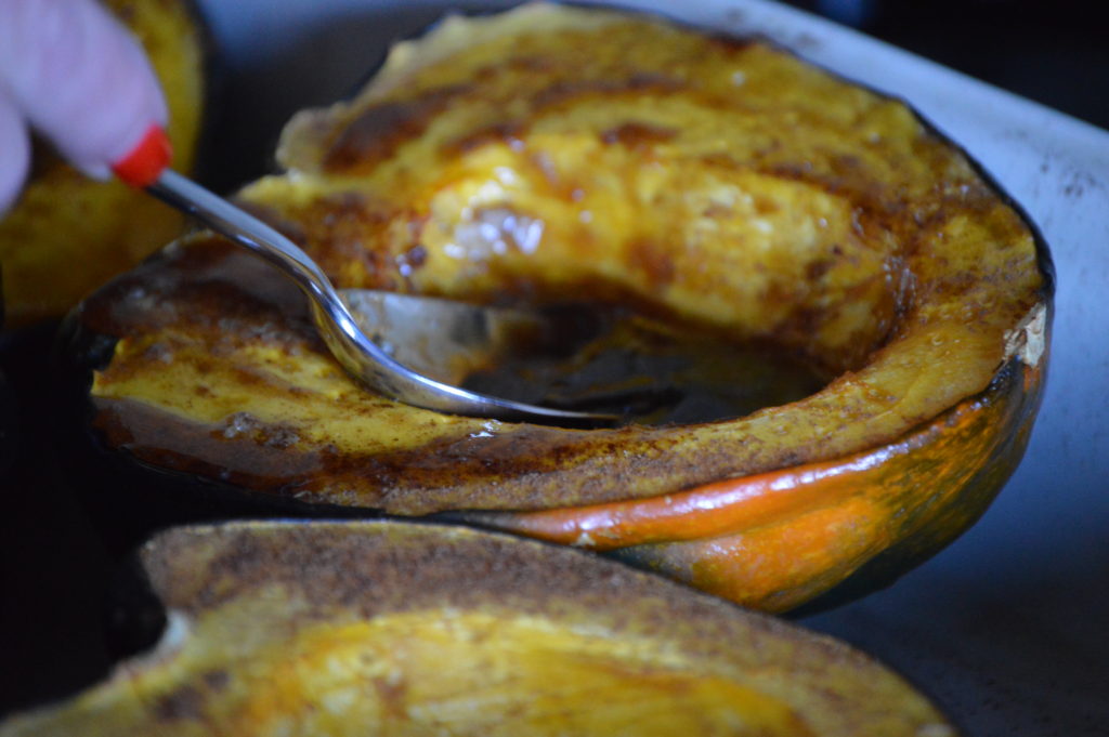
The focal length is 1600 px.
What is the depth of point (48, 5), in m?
0.219
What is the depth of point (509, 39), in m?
0.286
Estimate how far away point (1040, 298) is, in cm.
21.4
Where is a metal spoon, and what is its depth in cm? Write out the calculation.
Location: (376, 318)
Opposite edges: (146, 185), (612, 421)
Size in the image = sqrt((612 - 146)^2 + (421 - 185)^2) = 522 px
Actual size: about 7.6 cm
Depth = focal length * actual size / size in the image = 1600 * 7.6 / 522 = 23.3 cm
